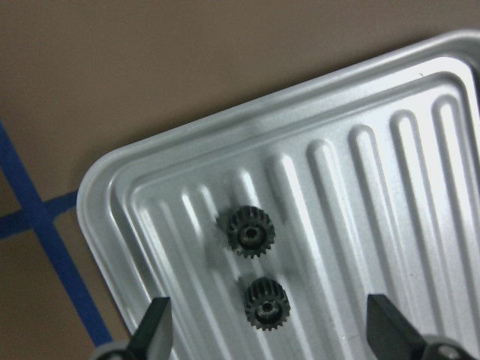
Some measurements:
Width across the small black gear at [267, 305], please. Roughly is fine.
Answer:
20 millimeters wide.
